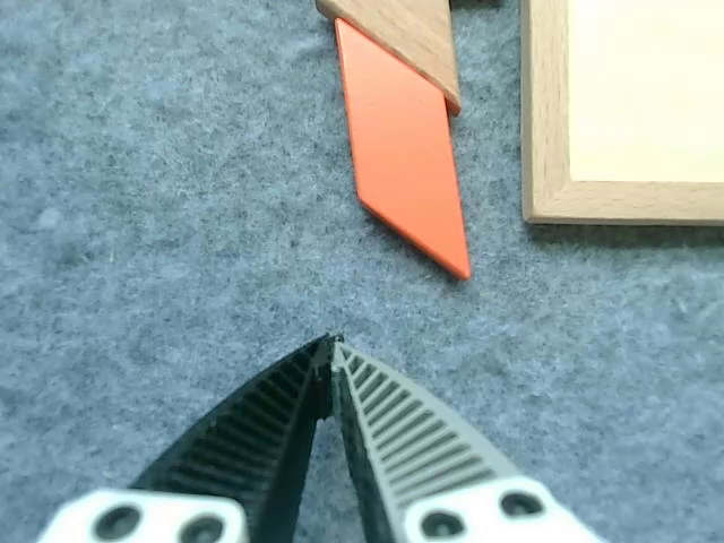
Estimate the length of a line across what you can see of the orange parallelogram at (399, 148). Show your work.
Real size ≈ 2.5 cm
Edges: (352, 156), (449, 141)
Size in pixels = sqrt((449 - 352)^2 + (156 - 141)^2) = 98 px
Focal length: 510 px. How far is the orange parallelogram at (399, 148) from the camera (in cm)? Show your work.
Distance = focal length * real size / size in pixels = 510 * 2.5 / 98 = 13.0 cm
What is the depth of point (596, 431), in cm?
13.2
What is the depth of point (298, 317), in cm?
13.5
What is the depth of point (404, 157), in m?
0.13
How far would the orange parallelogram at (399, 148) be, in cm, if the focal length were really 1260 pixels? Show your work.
Distance = focal length * real size / size in pixels = 1260 * 2.5 / 98 = 32.1 cm
